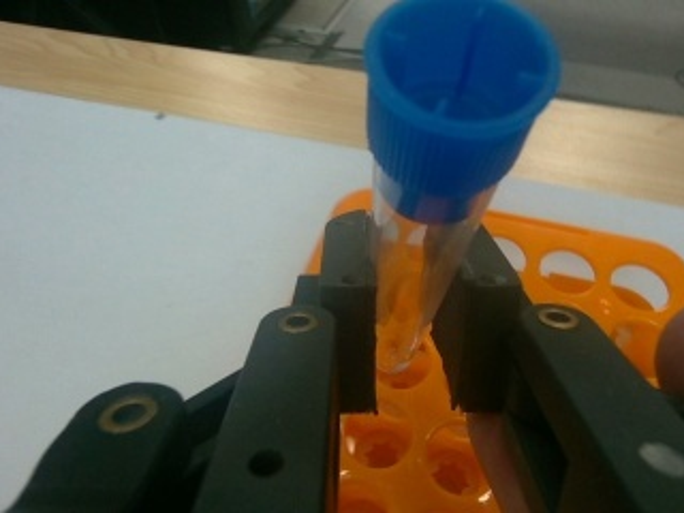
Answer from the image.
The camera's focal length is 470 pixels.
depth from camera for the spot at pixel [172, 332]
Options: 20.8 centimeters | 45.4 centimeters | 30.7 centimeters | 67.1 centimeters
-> 20.8 centimeters
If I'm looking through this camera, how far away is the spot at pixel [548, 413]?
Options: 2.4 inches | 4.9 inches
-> 2.4 inches
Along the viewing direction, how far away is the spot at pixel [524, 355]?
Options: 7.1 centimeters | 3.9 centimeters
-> 7.1 centimeters
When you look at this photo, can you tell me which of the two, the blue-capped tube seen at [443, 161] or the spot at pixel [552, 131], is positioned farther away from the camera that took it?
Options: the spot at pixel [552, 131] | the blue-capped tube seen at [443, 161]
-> the spot at pixel [552, 131]
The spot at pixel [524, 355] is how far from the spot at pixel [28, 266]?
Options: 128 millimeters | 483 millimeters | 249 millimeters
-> 249 millimeters
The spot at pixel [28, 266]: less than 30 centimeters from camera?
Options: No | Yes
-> Yes
